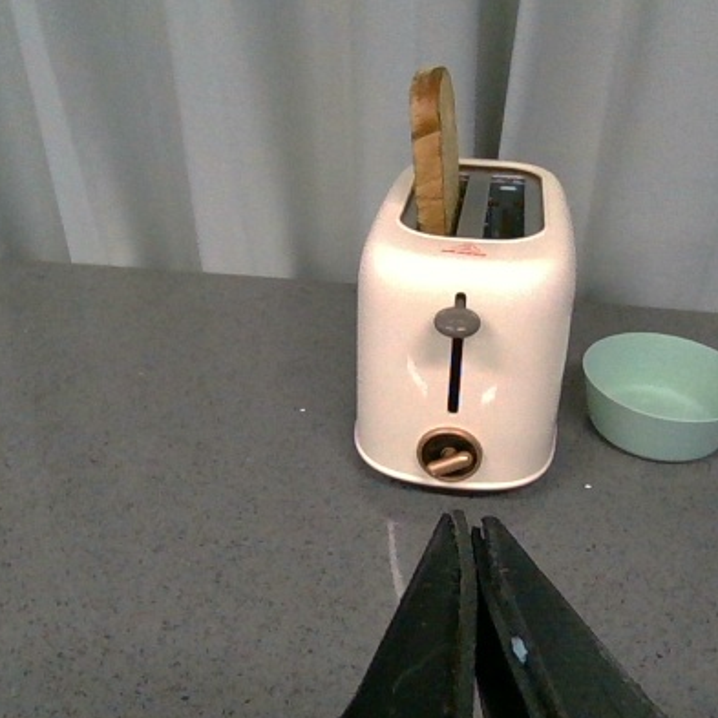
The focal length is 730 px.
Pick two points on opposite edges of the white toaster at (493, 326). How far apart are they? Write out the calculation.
Physical size: about 12.1 cm
Edge pixels: (359, 316), (568, 332)
Size in the image = sqrt((568 - 359)^2 + (332 - 316)^2) = 210 px
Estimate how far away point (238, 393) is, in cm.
57.9
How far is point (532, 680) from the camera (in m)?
0.07
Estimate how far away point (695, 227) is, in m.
0.69
